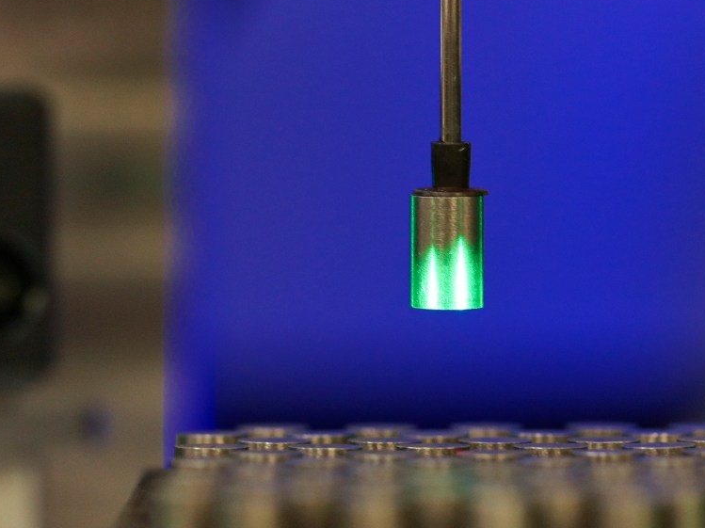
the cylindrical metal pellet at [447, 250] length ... 1.0 centimetres
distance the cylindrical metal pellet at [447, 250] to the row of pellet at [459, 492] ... 2.7 centimetres
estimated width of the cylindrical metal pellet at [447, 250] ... 0.6 centimetres
